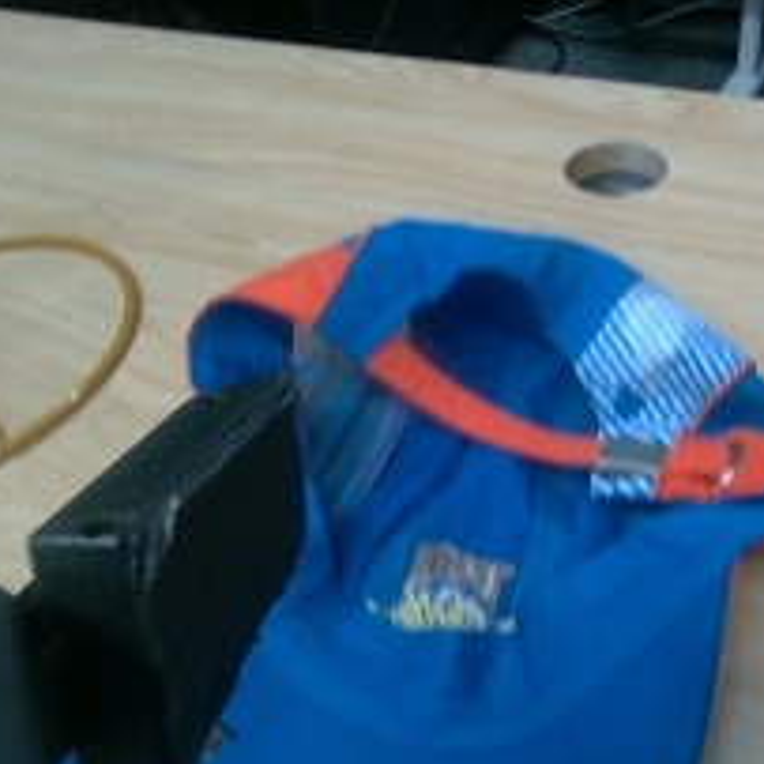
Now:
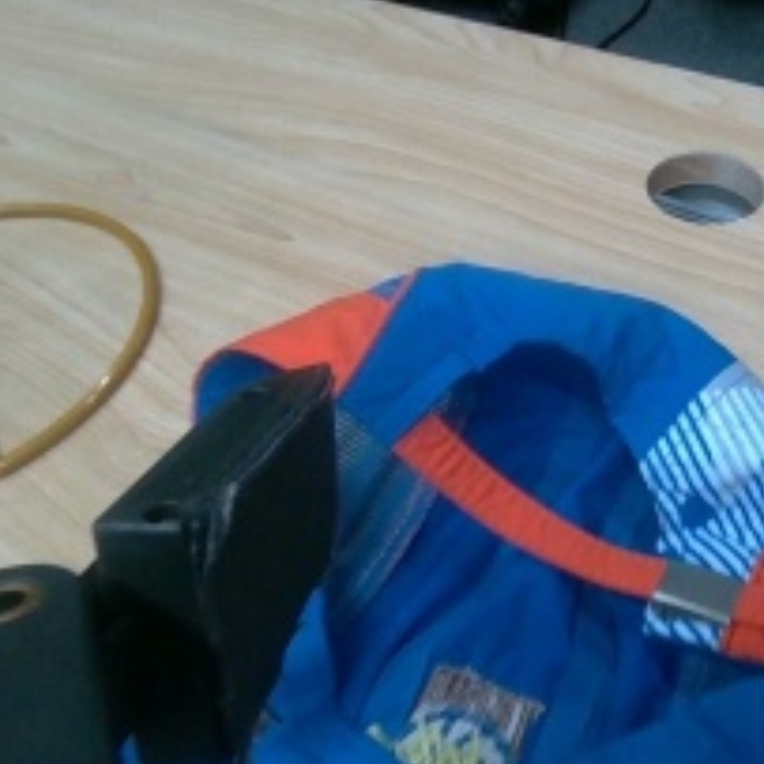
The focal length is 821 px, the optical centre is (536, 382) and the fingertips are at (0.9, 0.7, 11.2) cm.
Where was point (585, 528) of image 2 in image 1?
[534, 420]
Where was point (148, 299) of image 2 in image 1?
[130, 302]
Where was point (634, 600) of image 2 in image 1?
[581, 470]
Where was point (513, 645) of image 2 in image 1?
[484, 520]
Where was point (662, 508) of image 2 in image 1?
[596, 399]
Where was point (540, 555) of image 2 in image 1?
[498, 445]
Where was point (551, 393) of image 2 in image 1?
[495, 314]
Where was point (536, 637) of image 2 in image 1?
[502, 511]
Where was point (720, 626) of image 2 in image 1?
[653, 478]
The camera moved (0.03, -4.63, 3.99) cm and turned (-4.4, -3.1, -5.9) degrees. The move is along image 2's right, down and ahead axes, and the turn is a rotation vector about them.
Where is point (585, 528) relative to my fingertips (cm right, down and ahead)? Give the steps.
In image 1: (534, 420)
Lens distortion: small
Corrected for the turn = (534, 420) rotated by (4.4, 3.1, 5.9) degrees = (578, 359)
Shift in y = 359 − 528 = -169 px
Pixels from centre = 359 − 382 = -23 px
Depth = (focal length × move down − pixels from centre × move ahead) / shift = (821 × (-4.63) − (-23) × 3.99) / (-169) = (-3801.23 − (-91.77)) / (-169) = -3709.46 / (-169) = 21.9 cm
Right of the camera = (x − centre x) × depth / focal length = (585 − 536) × 21.9 / 821 = 1.3 cm
Down from the camera = (y − centre y) × depth / focal length = (528 − 382) × 21.9 / 821 = 3.9 cm
From the fingertips = (right, down, depth) − fingertips = (1.3, 3.9, 21.9) − (0.9, 0.7, 11.2) = (0.4, 3.2, 10.7) cm
Would the fingertips close on that exact spot? no
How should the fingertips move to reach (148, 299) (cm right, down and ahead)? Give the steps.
In image 1: (130, 302)
Lens distortion: small
Corrected for the turn = (130, 302) rotated by (4.4, 3.1, 5.9) degrees = (193, 202)
Shift in y = 202 − 299 = -97 px
Pixels from centre = 202 − 382 = -180 px
Depth = (focal length × move down − pixels from centre × move ahead) / shift = (821 × (-4.63) − (-180) × 3.99) / (-97) = (-3801.23 − (-718.2)) / (-97) = -3083.03 / (-97) = 31.8 cm
Right of the camera = (x − centre x) × depth / focal length = (148 − 536) × 31.8 / 821 = -15.0 cm
Down from the camera = (y − centre y) × depth / focal length = (299 − 382) × 31.8 / 821 = -3.2 cm
From the fingertips = (right, down, depth) − fingertips = (-15.0, -3.2, 31.8) − (0.9, 0.7, 11.2) = (-15.9, -3.9, 20.6) cm
Would the fingertips close on that exact spot? no
